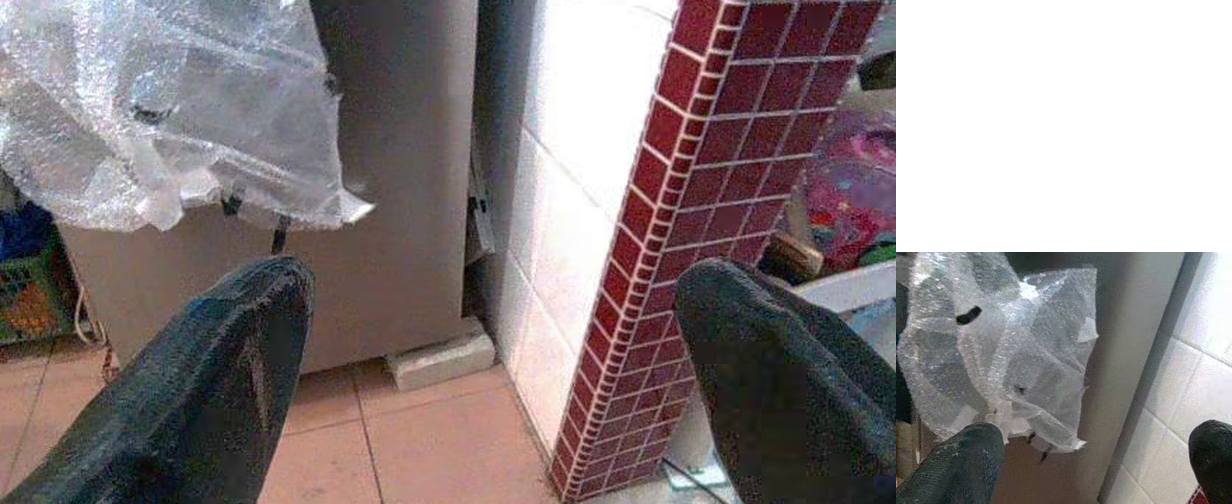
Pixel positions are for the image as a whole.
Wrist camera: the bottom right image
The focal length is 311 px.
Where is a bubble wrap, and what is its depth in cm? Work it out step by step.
Position in the image: (1001, 356)
Opposite edges: (900, 334), (1088, 362)
Size in the image = sqrt((1088 - 900)**2 + (362 - 334)**2) = 190 px
Actual size ~ 35.3 cm
Distance = focal length * actual size / size in the image = 311 * 35.3 / 190 = 57.8 cm
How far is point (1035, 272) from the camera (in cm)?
54.3
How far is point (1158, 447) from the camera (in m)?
0.905
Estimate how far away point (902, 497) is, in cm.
6.1
